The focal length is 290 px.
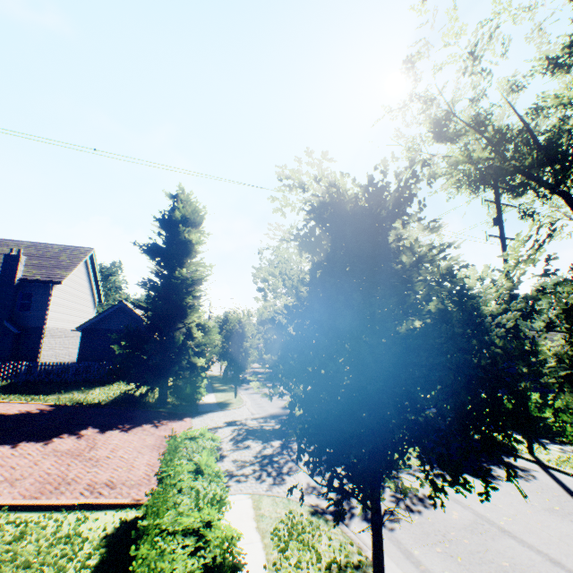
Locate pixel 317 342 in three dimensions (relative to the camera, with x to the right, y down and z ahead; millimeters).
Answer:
(480, 869, 4449)

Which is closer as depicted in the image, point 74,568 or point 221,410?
point 74,568

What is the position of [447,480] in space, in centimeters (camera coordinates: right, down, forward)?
(201, 243, 359)

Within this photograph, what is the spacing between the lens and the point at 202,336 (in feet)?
61.0

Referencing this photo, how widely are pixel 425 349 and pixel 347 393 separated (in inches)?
47.7

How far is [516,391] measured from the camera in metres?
3.18

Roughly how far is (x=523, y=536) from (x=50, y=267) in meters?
30.7

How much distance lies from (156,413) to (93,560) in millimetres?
11446

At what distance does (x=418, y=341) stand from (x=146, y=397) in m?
19.8

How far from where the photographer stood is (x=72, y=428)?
11.8m

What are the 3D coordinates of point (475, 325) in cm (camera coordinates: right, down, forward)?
(232, 48, 351)

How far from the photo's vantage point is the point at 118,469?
887 centimetres

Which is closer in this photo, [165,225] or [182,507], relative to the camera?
[182,507]

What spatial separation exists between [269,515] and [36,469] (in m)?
6.87

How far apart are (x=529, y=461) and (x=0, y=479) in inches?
674

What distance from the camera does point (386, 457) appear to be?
3.85m

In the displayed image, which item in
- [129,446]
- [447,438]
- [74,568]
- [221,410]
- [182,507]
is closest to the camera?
[447,438]

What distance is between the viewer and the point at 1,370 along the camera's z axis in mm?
17781

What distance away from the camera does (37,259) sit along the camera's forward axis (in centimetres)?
2400

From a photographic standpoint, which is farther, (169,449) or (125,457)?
(125,457)

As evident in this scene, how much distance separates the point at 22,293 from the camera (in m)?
21.6

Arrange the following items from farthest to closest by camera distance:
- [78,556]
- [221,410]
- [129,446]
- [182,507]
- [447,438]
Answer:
[221,410], [129,446], [78,556], [182,507], [447,438]

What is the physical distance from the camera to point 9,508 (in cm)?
641
